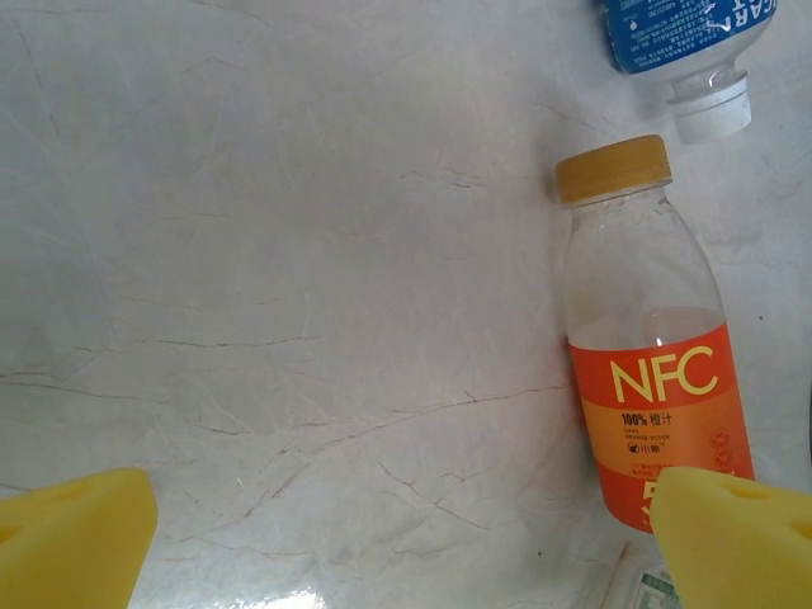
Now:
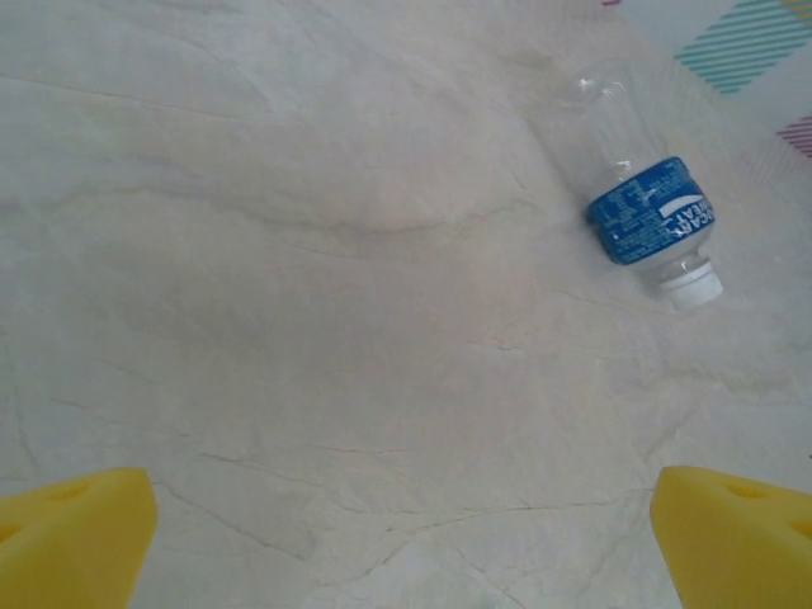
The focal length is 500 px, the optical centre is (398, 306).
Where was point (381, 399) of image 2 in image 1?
[270, 261]
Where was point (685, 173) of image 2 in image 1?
out of view
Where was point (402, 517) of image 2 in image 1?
[302, 431]
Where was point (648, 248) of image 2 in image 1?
[678, 47]
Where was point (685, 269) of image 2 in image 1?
[712, 87]
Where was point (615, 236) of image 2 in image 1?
[633, 25]
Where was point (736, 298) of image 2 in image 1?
[734, 133]
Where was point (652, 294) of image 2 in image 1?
[654, 120]
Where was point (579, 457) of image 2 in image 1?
[540, 332]
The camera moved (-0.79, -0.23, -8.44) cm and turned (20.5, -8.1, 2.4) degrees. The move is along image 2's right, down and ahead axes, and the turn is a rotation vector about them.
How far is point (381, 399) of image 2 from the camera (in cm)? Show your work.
Match in image 1: (270, 261)
Lens distortion: small
Without the rotation = (270, 261) rotated by (-20.5, 8.1, -2.4) degrees = (343, 446)
Parallax in y = 446 - 399 = 47 px
Pixels from centre = 446 - 306 = 140 px
Depth = (focal length * move down - pixels from centre * move ahead) / parallax = (500 * (-0.23) - 140 * (-8.44)) / 47 = (-115 - (-1181.6)) / 47 = 1066.6 / 47 = 22.7 cm
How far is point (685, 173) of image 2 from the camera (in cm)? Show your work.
Match in image 1: out of view, so can't triangulate
Depth by eye: about 29.5 cm
